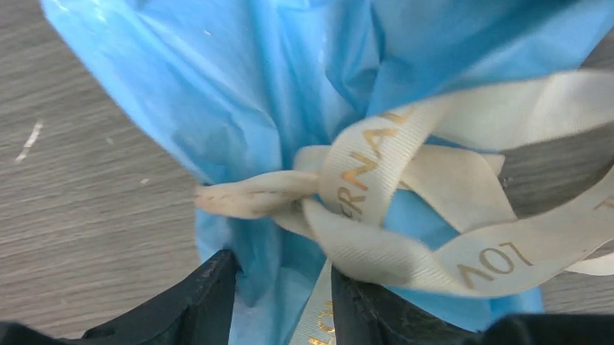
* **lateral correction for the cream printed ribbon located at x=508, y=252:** right
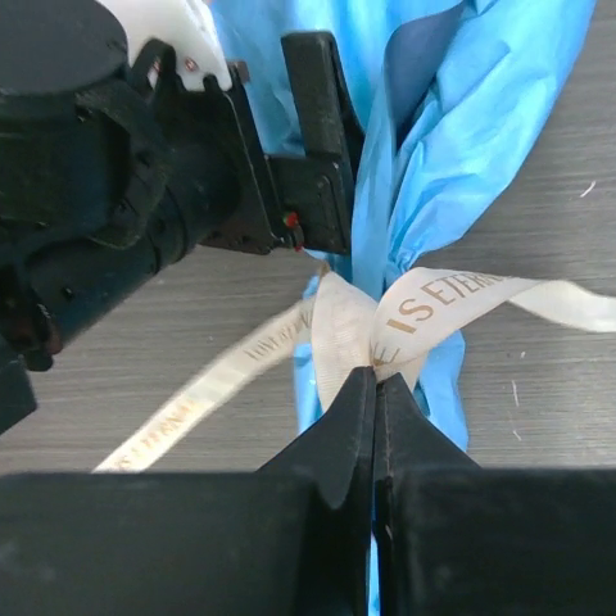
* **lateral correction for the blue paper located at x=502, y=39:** right
